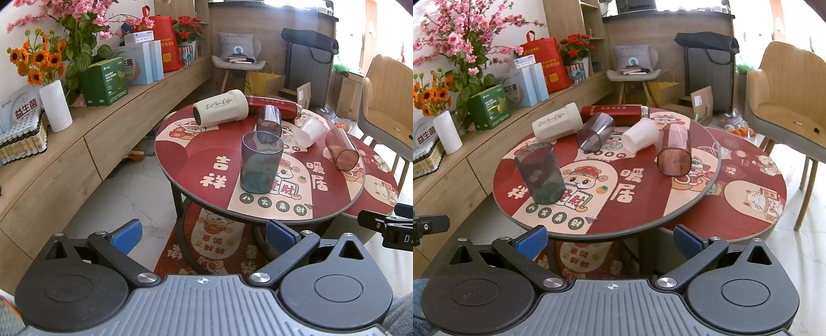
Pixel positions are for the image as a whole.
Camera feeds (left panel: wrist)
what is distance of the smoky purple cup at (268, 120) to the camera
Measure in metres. 0.408 m.
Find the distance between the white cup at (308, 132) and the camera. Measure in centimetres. 39.7 cm.
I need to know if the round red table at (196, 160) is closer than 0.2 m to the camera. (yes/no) No.
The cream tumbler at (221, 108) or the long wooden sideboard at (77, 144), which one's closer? The cream tumbler.
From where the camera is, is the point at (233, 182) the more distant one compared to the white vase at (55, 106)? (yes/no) No.
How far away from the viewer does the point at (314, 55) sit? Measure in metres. 1.261 m.
